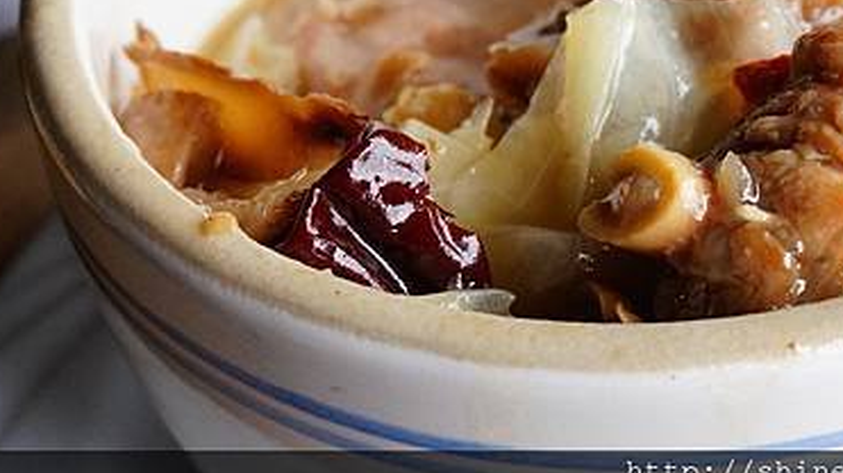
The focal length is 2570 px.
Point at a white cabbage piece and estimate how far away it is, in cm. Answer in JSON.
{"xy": [614, 101], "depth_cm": 32.5}
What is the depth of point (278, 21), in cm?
41.4
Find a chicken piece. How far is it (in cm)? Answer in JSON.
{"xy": [832, 180], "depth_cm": 29.8}
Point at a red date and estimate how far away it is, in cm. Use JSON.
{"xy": [385, 221], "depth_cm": 30.5}
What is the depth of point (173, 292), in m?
0.296
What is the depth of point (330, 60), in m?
0.398
